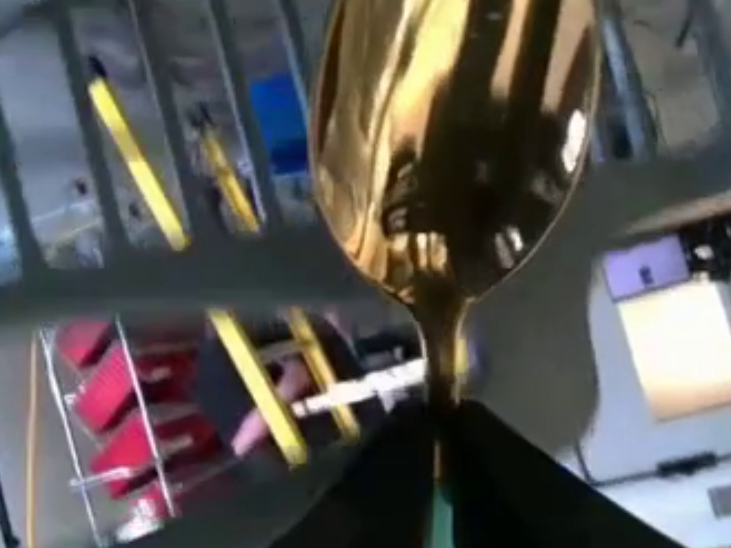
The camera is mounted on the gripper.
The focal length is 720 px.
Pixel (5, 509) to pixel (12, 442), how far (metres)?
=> 0.29 metres.
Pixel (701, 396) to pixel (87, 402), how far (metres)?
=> 2.70 metres.
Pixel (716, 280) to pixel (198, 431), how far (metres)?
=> 2.41 metres.
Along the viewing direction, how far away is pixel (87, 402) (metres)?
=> 3.27 metres.
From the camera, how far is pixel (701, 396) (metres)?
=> 3.05 metres.
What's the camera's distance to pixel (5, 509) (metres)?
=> 3.17 metres.
